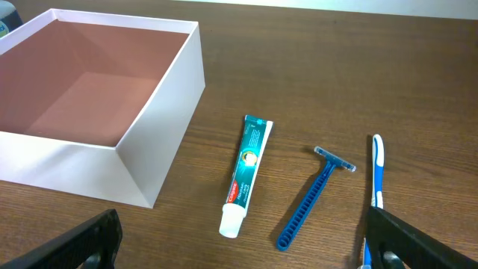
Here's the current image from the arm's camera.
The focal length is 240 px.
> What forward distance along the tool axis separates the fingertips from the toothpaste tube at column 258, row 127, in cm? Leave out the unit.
18.9
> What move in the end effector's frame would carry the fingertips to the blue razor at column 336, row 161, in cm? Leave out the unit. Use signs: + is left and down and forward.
(-10.3, 6.1, 14.7)
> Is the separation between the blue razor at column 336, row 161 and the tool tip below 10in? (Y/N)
Y
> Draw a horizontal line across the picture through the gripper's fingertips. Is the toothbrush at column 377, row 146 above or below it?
above
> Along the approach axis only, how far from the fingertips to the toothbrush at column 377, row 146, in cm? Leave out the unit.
16.6
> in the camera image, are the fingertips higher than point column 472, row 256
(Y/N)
Y
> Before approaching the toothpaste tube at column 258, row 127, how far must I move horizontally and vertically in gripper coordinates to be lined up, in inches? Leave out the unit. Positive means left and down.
(-0.9, 1.6)
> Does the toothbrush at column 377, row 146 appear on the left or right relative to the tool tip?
right
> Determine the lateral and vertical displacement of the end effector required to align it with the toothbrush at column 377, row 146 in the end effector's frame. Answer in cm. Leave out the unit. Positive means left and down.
(-15.5, 5.2)
